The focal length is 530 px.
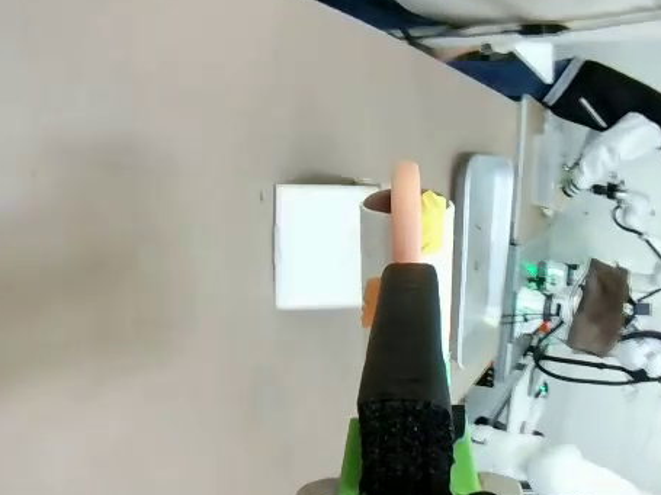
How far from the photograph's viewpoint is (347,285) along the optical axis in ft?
1.442

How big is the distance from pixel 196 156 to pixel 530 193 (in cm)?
207.9

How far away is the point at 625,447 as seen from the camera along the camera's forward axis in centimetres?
342.9

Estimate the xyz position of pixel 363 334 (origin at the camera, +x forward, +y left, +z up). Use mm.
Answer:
(578, -37, -96)

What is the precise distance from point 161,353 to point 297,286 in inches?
5.34

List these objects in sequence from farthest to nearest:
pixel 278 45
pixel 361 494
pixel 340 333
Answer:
pixel 340 333 > pixel 278 45 > pixel 361 494

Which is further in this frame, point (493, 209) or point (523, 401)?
point (523, 401)

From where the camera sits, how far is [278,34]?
0.395m

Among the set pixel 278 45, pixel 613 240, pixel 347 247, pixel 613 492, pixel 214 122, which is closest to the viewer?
pixel 214 122

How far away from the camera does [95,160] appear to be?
0.902ft

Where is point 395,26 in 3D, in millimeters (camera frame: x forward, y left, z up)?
(679, -86, 304)

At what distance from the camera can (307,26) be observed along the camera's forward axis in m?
0.425

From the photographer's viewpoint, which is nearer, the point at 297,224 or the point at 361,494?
the point at 361,494

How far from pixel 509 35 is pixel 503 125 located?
429mm

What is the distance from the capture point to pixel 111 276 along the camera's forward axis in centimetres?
29.3

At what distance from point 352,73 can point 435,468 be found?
45.2cm

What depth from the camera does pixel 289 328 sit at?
0.458m

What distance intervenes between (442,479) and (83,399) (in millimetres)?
252

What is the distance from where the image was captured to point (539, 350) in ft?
8.384

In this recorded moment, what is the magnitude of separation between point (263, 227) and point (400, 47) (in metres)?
0.306

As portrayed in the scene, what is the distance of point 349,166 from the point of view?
0.515 meters

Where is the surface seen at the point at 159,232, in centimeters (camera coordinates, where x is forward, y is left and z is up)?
(32.2, 10.8, 1.0)

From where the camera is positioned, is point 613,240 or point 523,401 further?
point 613,240
